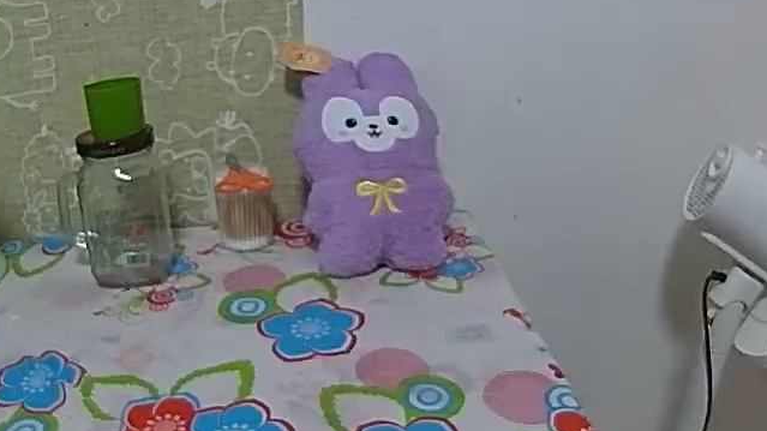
I'm wondering whether the purple plush rabbit at (369, 135) is less wide than 6 cm. Reply YES or NO. Answer: NO
Distance of the cloth at (402, 421) from the lens in cm? Reply in plain English. Answer: The camera is 47.9 cm from the cloth at (402, 421).
